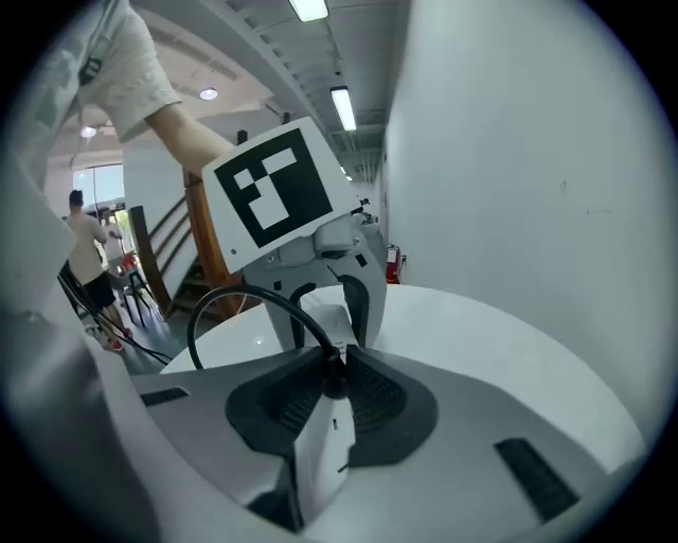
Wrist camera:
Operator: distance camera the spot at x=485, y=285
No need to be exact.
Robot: Close to 369 mm.
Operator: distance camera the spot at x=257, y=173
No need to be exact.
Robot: Close to 75 mm.
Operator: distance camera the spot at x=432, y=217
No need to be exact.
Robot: Close to 786 mm.
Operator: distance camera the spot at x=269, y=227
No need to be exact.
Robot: Close to 85 mm.
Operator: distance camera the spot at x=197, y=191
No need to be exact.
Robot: Close to 632 mm.
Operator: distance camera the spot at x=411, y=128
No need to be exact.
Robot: Close to 904 mm.
